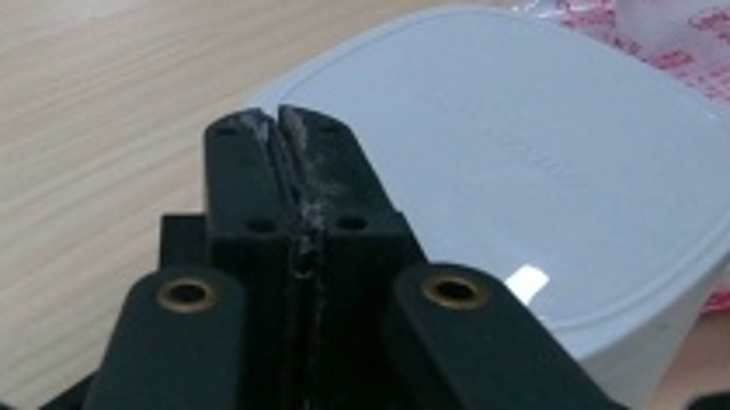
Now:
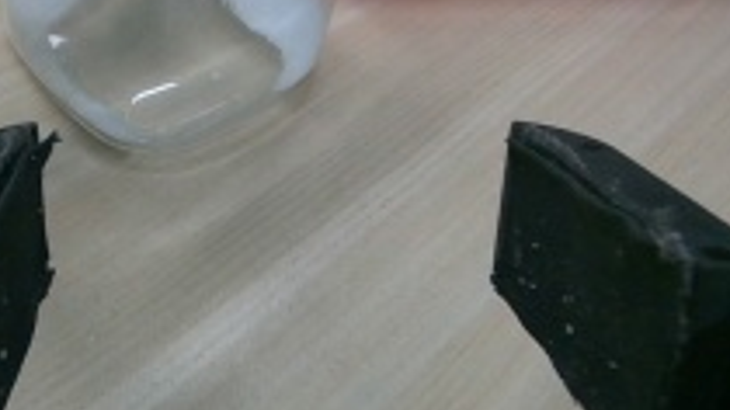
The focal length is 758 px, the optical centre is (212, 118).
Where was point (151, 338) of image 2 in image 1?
out of view
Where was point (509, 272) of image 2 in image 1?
on the gripper
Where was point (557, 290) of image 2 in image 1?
on the gripper
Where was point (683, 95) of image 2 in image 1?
out of view
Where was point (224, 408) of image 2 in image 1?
out of view
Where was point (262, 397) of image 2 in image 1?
out of view
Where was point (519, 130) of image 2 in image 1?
on the gripper
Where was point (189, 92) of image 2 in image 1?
out of view
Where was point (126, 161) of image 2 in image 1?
out of view
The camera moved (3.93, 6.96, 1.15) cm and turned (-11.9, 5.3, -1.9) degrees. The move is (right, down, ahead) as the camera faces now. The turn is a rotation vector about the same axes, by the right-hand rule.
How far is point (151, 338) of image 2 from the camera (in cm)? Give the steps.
Match in image 1: out of view, so can't triangulate
Estimated depth ~ 15.1 cm
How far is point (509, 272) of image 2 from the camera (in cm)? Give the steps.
Match in image 1: it moves with the camera, so can't triangulate
Estimated depth ~ 9.8 cm
